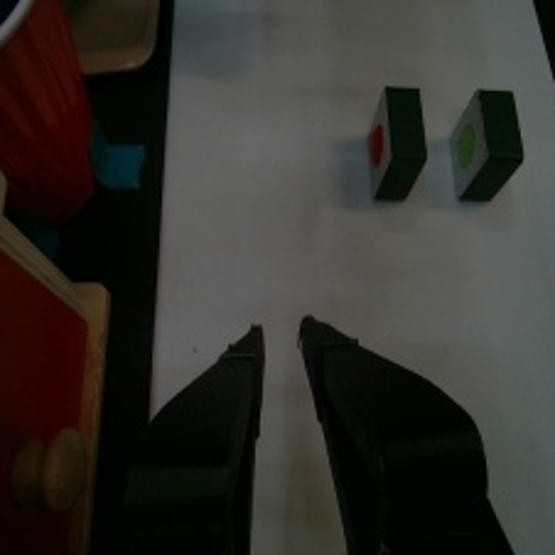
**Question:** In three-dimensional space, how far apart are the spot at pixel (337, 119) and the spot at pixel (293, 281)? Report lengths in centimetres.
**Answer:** 9.1 cm

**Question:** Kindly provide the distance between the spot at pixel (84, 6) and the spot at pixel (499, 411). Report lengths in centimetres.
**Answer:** 33.8 cm

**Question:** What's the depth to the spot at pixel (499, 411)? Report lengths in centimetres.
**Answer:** 20.9 cm

